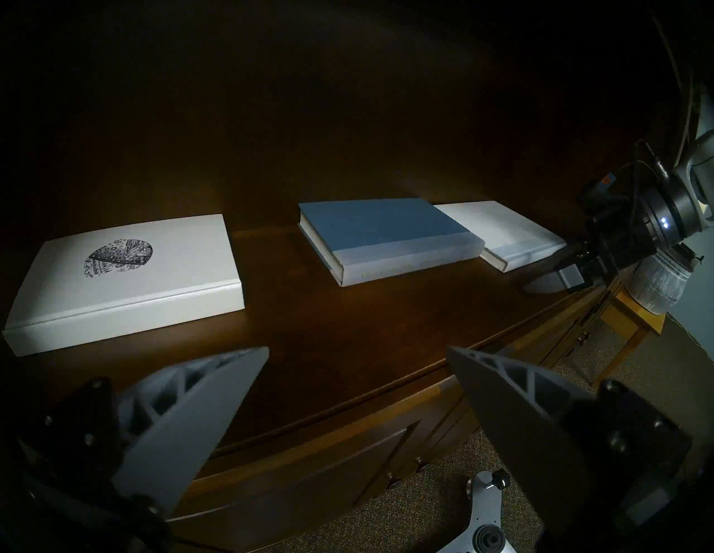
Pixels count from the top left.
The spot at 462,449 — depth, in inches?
35.1in.
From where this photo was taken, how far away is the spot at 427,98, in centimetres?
38.7cm.
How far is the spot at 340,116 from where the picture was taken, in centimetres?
34.7cm.
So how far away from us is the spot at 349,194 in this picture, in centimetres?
42.9cm.
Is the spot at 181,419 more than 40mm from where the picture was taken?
Yes.
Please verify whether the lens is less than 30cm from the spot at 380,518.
No.
